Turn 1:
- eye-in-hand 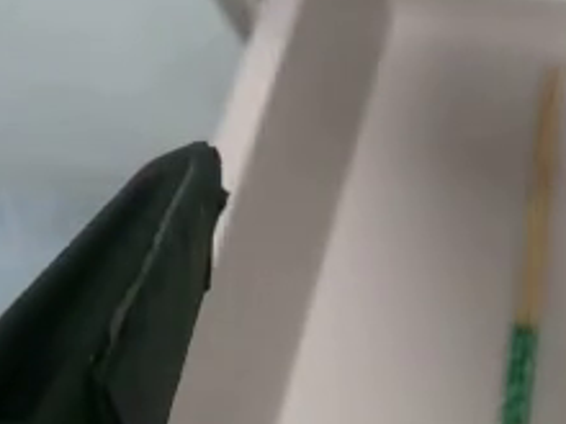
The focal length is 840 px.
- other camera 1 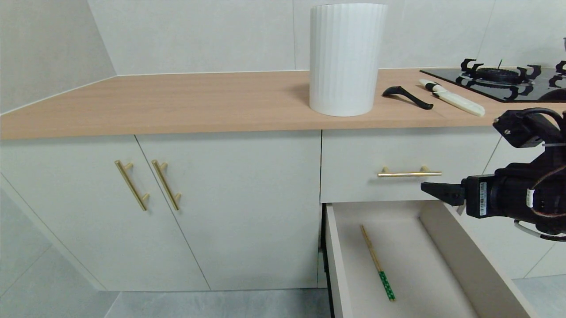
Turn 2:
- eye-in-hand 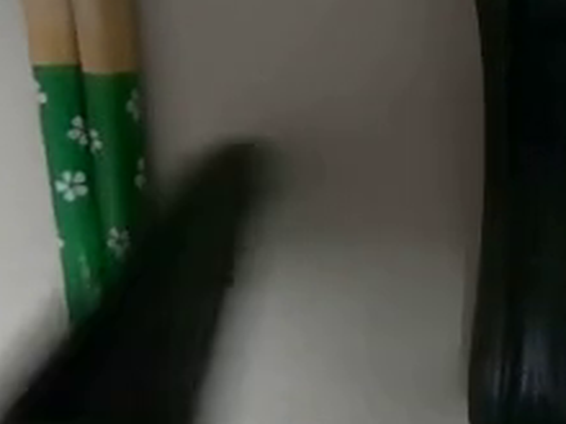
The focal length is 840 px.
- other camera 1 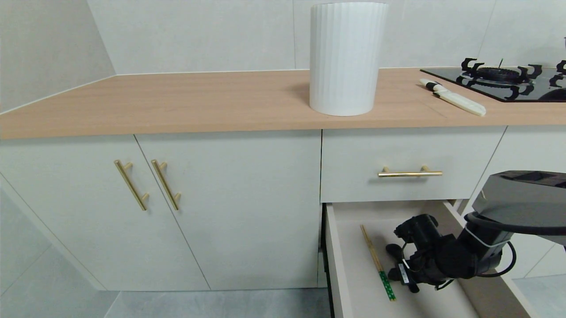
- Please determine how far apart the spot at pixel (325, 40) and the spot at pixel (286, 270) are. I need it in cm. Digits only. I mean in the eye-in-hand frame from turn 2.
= 4.5
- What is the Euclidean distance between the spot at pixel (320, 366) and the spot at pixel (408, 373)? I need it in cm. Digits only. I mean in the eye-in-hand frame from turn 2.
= 1.8
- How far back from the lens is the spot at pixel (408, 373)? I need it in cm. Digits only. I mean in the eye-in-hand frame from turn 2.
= 16.8
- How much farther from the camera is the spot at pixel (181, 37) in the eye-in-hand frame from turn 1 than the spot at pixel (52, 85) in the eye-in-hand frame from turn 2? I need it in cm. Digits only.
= 30.6
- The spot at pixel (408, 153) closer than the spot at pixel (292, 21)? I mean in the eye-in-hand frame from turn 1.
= Nope
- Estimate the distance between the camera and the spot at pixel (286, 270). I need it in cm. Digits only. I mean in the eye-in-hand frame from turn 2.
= 16.4
